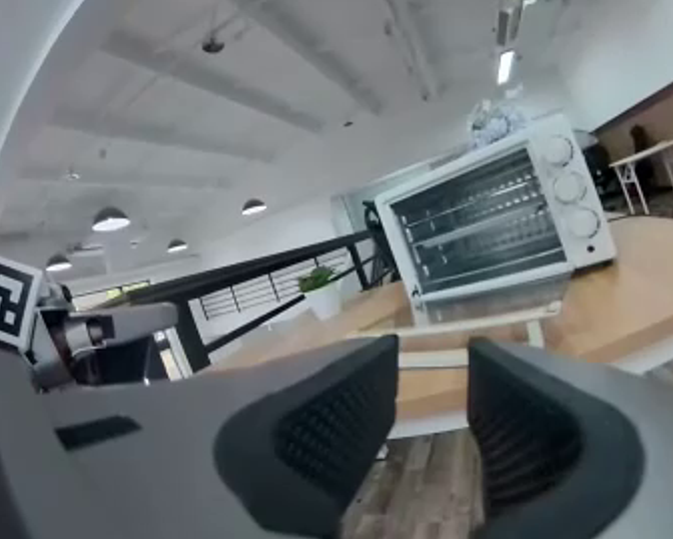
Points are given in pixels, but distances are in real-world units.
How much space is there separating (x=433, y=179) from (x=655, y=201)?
4.634m

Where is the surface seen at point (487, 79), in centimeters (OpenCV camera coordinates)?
(295.5, -385.1, 477.4)

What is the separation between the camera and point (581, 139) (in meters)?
3.991

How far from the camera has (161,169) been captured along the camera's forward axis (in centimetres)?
614.8

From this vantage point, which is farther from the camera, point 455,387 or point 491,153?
point 491,153

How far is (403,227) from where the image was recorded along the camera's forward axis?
0.635 meters

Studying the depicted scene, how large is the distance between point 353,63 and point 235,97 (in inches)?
75.76

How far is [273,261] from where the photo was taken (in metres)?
1.464

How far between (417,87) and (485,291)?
19.227 feet

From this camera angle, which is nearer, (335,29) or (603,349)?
(603,349)

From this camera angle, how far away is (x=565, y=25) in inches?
108.59

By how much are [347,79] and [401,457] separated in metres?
5.128

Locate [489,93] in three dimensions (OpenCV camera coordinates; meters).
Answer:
(2.955, -3.487, 4.772)

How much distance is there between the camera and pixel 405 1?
247.8 centimetres

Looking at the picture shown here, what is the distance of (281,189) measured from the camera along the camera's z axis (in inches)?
275.29

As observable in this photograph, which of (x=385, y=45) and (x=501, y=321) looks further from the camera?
(x=385, y=45)

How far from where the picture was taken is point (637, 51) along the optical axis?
1.867 metres

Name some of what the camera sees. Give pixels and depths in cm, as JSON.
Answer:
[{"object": "oven", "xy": [497, 209], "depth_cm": 47.9}]
